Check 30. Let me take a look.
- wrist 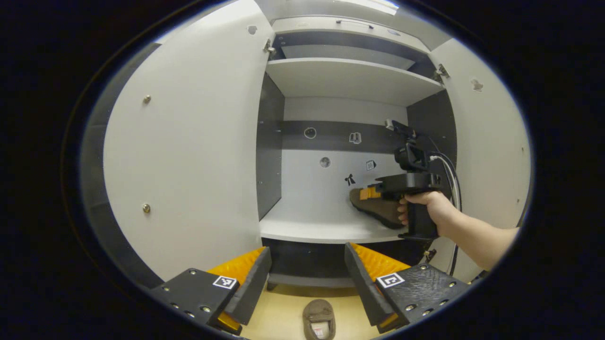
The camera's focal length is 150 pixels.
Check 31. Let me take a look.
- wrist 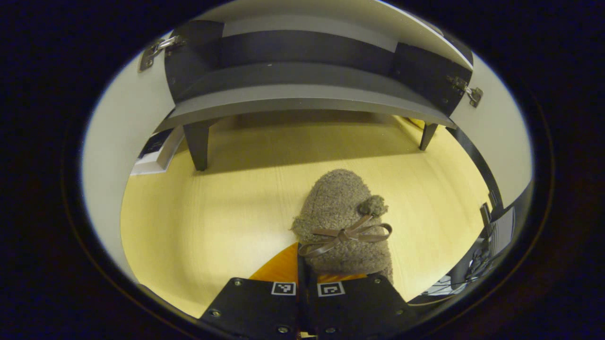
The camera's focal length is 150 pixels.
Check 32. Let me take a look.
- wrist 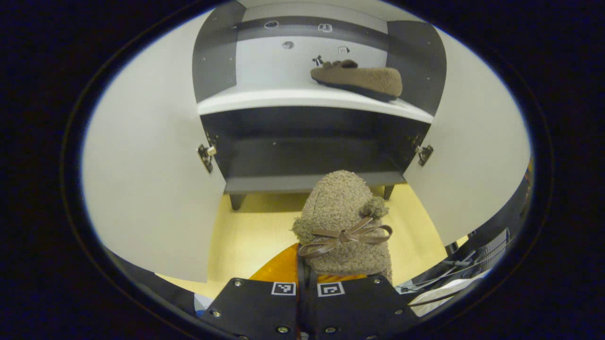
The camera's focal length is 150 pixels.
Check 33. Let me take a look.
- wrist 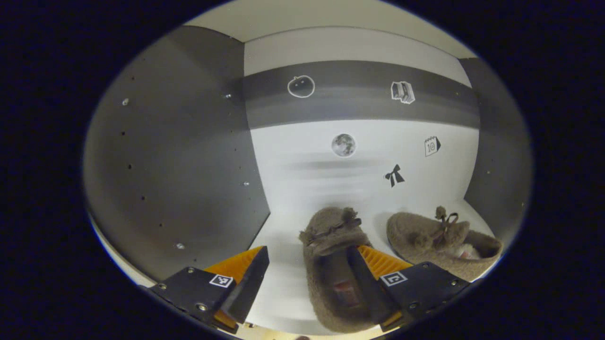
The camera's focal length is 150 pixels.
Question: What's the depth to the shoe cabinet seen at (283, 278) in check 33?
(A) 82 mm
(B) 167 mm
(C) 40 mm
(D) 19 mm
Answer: (B)

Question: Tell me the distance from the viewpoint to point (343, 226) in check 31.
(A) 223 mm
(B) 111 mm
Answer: (B)

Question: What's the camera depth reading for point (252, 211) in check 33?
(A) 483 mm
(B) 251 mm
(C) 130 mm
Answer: (B)

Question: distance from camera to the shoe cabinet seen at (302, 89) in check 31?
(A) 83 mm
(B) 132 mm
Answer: (B)

